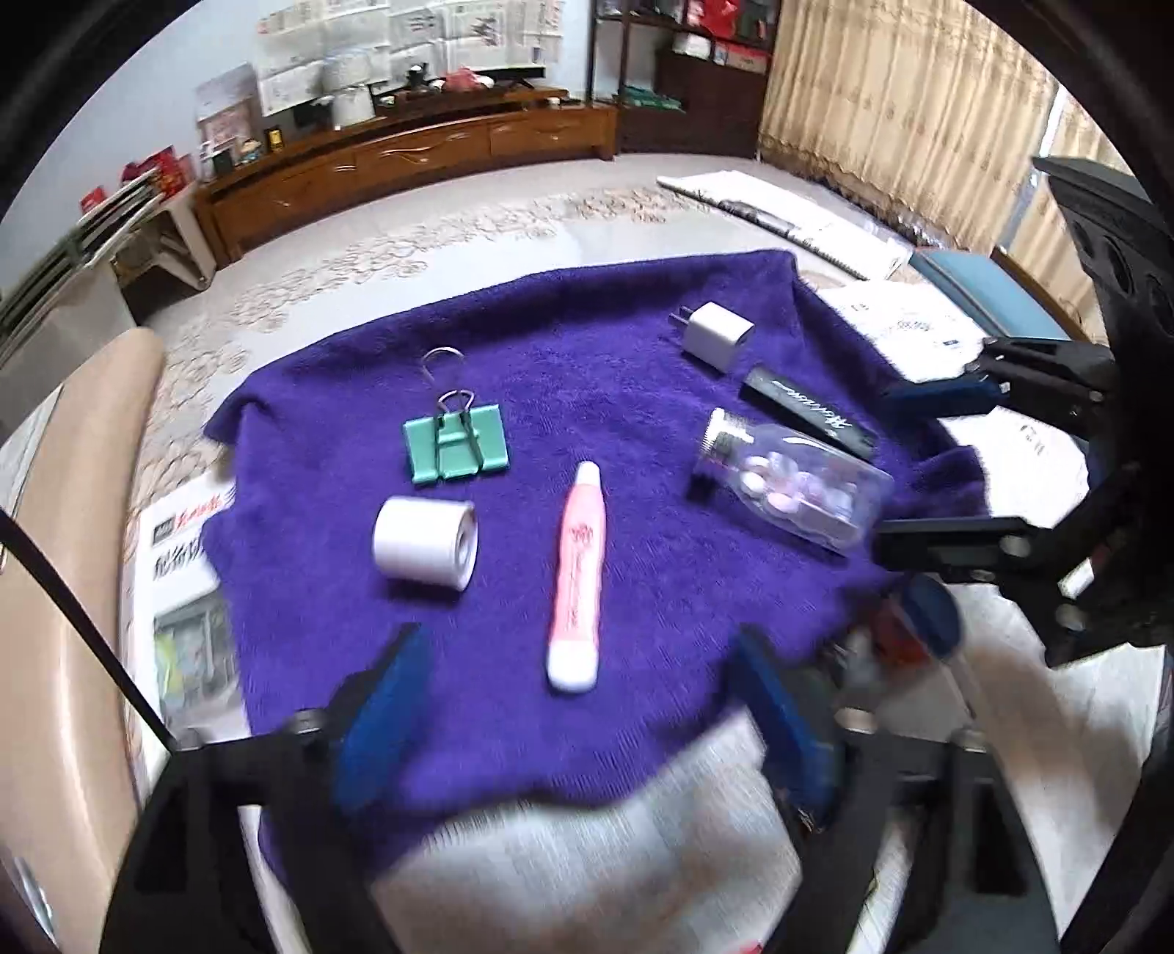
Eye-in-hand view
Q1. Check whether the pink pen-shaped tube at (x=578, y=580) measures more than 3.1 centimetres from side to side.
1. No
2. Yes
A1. 1. No

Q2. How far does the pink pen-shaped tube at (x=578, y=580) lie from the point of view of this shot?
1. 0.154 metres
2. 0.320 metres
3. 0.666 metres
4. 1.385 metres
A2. 1. 0.154 metres

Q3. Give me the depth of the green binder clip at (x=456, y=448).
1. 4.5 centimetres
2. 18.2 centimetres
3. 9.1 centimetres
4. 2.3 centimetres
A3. 2. 18.2 centimetres

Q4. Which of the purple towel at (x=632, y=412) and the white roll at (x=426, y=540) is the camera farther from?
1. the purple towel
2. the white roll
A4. 1. the purple towel

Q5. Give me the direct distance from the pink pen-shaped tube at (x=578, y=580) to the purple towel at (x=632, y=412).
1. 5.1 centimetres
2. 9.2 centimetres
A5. 2. 9.2 centimetres

